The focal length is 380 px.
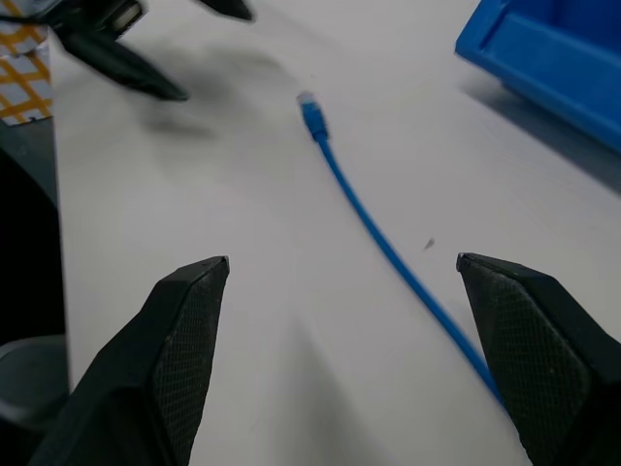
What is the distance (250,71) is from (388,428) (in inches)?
9.44

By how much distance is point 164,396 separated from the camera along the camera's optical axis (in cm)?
6.1

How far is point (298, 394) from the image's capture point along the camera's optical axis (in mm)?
139

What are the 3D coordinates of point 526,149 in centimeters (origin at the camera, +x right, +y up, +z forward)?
(11.1, 4.2, 19.0)

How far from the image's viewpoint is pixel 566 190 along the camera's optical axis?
173mm

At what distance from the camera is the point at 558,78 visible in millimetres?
164

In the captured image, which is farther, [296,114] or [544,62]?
[296,114]

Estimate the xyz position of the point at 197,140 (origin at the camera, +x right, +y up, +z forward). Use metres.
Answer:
(-0.067, 0.057, 0.237)

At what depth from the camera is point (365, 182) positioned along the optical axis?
19.5 centimetres

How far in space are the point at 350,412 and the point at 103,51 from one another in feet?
0.751

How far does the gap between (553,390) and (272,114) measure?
0.212 m

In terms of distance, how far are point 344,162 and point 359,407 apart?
12.2 cm

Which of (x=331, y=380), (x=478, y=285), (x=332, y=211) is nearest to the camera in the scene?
(x=478, y=285)

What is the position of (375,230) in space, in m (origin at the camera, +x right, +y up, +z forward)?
(0.032, 0.001, 0.176)

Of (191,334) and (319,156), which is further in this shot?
(319,156)

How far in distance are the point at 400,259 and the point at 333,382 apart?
0.059 metres

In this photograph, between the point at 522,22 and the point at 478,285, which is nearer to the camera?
the point at 478,285

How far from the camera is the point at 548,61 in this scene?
166 millimetres

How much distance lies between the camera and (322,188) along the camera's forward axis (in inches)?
7.76

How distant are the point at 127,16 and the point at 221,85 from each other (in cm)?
6.9

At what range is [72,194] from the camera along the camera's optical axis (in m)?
0.229

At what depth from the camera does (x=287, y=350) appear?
0.150m

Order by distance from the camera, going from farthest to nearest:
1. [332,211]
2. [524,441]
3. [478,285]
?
1. [332,211]
2. [478,285]
3. [524,441]
